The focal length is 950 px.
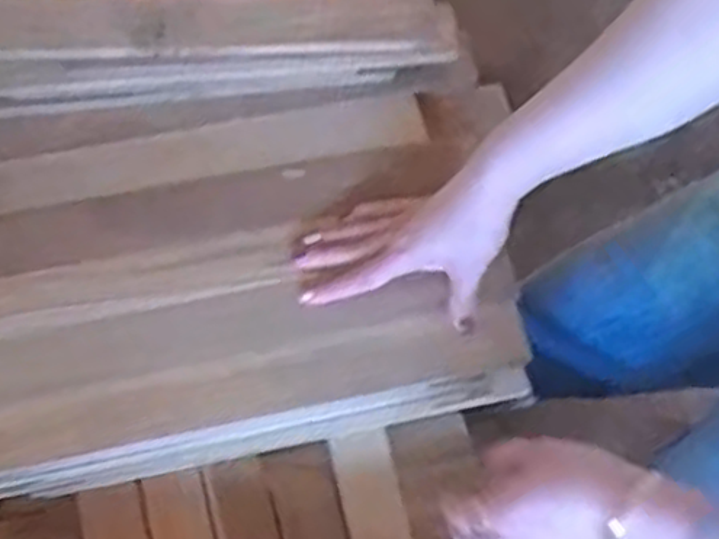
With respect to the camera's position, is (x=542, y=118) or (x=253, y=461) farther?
(x=253, y=461)

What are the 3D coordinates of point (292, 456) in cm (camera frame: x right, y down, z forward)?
(-5.2, 14.5, 72.8)

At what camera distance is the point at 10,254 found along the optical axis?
64.0 centimetres

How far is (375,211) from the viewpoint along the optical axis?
685 mm

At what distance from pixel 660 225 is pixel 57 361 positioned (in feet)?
1.671

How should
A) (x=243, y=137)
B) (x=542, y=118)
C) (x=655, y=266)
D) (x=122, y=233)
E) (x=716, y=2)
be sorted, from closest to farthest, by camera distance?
(x=716, y=2) → (x=542, y=118) → (x=122, y=233) → (x=243, y=137) → (x=655, y=266)

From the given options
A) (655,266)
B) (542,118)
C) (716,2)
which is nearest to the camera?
(716,2)

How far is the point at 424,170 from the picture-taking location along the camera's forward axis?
0.725 meters

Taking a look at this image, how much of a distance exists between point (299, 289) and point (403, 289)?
0.073m

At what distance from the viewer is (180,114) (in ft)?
2.303

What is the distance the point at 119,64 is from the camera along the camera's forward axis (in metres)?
0.679

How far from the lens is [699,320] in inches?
30.80

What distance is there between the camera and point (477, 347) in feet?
2.216

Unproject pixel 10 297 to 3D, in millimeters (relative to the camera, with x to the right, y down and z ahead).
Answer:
(-240, 18, 632)

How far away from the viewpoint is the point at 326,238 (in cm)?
68.1

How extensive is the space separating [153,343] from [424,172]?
241 mm

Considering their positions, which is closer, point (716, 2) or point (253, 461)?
point (716, 2)

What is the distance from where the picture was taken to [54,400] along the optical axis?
604mm

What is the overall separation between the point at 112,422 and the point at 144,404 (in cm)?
2.4

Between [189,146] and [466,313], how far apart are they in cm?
24.0

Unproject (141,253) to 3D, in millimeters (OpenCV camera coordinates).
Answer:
(-153, -12, 659)

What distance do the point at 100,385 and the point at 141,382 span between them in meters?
0.027
